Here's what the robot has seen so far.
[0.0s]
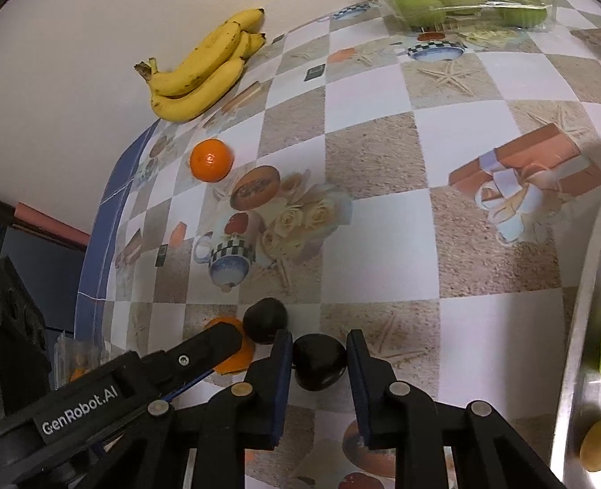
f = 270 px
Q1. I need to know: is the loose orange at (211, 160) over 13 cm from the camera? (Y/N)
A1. Y

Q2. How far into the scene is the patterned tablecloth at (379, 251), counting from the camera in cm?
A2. The distance from the camera to the patterned tablecloth at (379, 251) is 14.4 cm.

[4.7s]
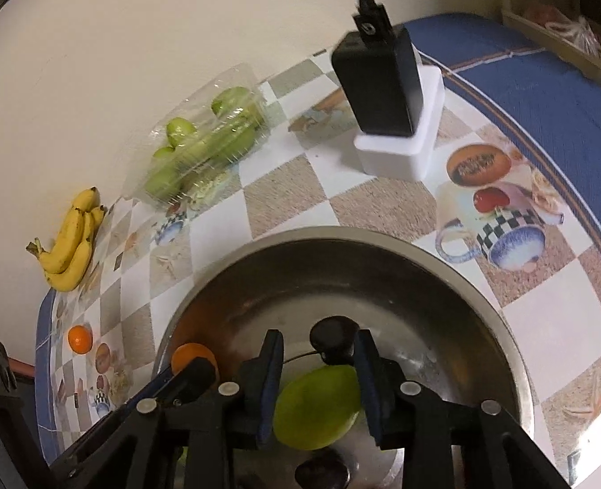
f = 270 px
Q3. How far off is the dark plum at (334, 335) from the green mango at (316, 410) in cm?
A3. The distance from the green mango at (316, 410) to the dark plum at (334, 335) is 4.1 cm.

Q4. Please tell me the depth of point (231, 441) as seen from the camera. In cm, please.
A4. The camera is separated from point (231, 441) by 5.8 cm.

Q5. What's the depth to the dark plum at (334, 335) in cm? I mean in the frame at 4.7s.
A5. From the look of it, the dark plum at (334, 335) is 13.6 cm from the camera.

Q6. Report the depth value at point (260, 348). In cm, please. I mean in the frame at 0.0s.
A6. Along the camera's viewing axis, point (260, 348) is 16.4 cm out.

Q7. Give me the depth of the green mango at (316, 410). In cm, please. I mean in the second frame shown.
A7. The green mango at (316, 410) sits 10.9 cm from the camera.

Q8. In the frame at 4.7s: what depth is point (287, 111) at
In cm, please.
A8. The depth of point (287, 111) is 27.7 cm.

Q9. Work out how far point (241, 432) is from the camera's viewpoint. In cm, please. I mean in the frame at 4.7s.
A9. Along the camera's viewing axis, point (241, 432) is 5.8 cm out.

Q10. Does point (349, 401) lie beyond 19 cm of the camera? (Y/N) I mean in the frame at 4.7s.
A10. N

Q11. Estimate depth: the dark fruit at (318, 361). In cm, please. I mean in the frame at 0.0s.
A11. The dark fruit at (318, 361) is at a depth of 11.5 cm.

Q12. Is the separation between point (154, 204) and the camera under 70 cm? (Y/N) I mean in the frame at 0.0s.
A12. Y

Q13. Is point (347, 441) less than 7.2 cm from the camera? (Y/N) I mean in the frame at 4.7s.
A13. N

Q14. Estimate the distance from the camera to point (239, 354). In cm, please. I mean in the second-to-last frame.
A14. The camera is separated from point (239, 354) by 14.5 cm.

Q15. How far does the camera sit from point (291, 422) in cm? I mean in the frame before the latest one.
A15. The z-distance from the camera to point (291, 422) is 13.6 cm.

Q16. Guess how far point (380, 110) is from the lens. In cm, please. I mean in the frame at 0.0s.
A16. The z-distance from the camera to point (380, 110) is 17.2 cm.

